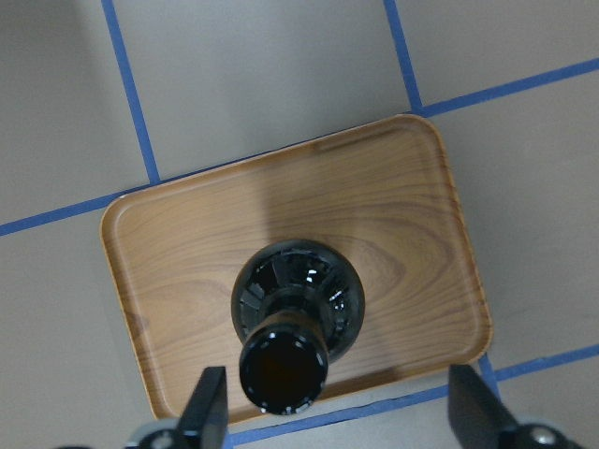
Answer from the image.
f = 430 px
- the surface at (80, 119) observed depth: 40.7 centimeters.
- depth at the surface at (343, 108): 39.7 centimeters.
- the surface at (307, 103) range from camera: 39.8 centimeters.
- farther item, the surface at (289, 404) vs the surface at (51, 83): The surface at (51, 83).
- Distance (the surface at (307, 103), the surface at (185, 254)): 18.0 centimeters.
